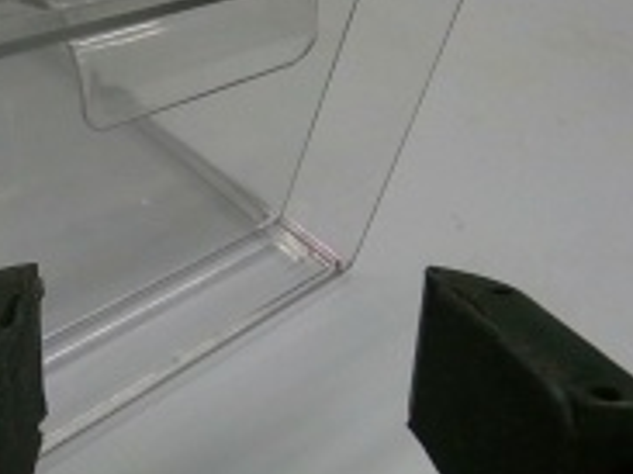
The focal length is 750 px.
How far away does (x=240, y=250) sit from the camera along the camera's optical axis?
245mm

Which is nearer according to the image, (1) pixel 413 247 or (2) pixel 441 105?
(1) pixel 413 247

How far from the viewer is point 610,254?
298 mm

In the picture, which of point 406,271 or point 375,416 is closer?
point 375,416

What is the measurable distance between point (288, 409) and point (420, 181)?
0.128m

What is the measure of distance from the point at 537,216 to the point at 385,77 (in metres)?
0.121

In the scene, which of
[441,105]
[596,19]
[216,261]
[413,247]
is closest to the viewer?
[216,261]

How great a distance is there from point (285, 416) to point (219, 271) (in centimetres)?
5.5

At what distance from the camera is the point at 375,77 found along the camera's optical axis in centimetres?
20.8

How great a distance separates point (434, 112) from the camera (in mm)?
348

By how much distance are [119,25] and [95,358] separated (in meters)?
0.114

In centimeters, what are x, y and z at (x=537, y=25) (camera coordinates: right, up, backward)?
(11.6, 11.4, -44.9)

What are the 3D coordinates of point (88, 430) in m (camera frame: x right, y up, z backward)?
(-0.057, -0.049, -0.180)

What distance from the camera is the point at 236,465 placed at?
18.6 cm

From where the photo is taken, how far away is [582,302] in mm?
271

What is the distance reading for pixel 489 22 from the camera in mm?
438

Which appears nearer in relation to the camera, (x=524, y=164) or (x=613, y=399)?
(x=613, y=399)

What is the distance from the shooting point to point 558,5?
0.480 metres

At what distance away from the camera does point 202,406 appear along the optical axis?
0.196m

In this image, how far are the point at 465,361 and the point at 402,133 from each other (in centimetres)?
13.1

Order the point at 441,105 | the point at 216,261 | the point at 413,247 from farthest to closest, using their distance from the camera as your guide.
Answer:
the point at 441,105 → the point at 413,247 → the point at 216,261

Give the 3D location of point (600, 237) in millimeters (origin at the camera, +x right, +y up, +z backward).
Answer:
(101, -1, -304)
